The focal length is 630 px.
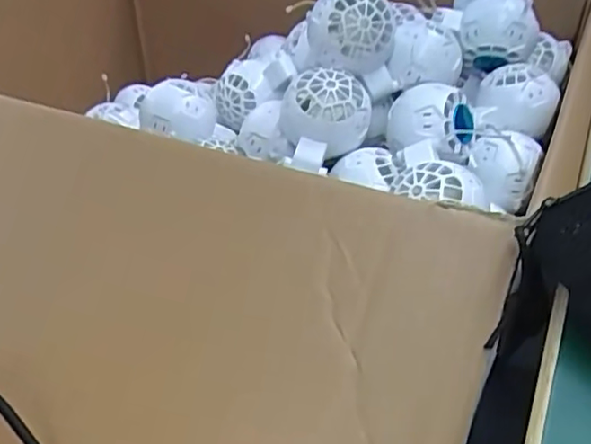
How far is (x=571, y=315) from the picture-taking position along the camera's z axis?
10.33 inches

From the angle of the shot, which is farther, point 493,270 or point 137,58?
point 137,58

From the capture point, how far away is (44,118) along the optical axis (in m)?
0.390

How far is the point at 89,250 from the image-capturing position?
0.400m

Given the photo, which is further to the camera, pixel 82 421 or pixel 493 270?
pixel 82 421

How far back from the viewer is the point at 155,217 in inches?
15.18

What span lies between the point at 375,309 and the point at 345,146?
16.3 centimetres

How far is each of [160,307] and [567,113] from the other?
0.928 ft

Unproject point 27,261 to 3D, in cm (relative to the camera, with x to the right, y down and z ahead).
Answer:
(-17.2, 2.5, 40.2)

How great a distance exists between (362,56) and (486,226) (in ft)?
0.621

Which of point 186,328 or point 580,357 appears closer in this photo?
point 580,357

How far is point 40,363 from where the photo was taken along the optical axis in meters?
0.425

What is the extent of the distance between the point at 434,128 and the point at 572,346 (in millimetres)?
198

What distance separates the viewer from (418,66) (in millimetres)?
459

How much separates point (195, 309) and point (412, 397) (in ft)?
0.538

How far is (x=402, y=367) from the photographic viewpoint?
0.294 m

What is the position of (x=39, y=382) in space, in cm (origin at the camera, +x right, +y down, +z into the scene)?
(-17.4, 10.9, 42.6)

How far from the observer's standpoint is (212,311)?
0.399m

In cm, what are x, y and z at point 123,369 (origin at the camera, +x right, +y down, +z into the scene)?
(-11.6, 10.0, 42.3)

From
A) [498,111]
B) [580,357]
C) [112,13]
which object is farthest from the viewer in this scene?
[112,13]

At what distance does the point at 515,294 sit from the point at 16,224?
0.996ft

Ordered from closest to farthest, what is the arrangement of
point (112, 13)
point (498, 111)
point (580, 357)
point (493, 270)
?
1. point (580, 357)
2. point (493, 270)
3. point (498, 111)
4. point (112, 13)

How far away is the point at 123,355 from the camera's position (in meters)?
0.420
